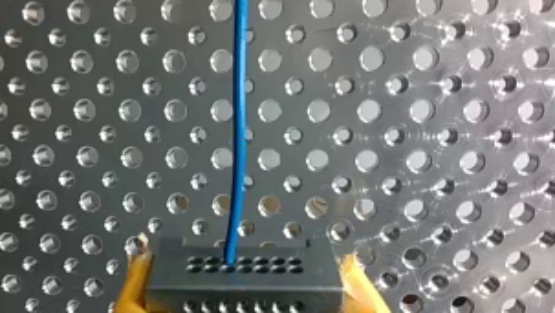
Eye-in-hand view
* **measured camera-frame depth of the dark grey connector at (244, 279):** 117 mm
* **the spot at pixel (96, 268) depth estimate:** 243 mm
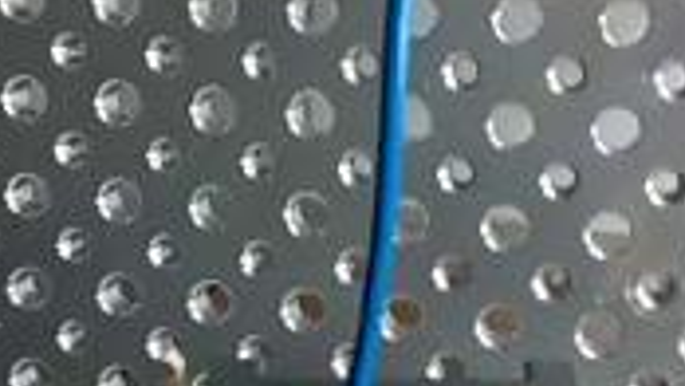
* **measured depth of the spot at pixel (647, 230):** 228 mm
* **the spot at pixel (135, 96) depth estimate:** 244 mm
